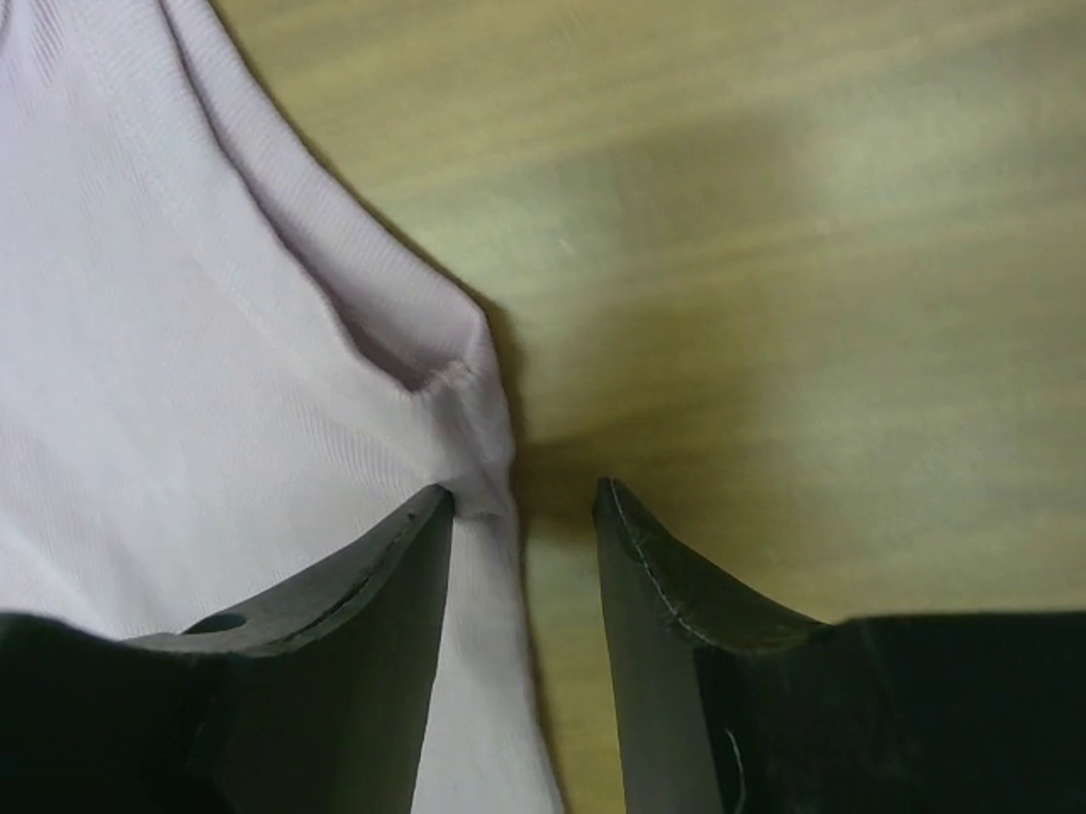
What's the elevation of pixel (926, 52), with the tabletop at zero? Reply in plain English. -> It's 0.0 cm up.
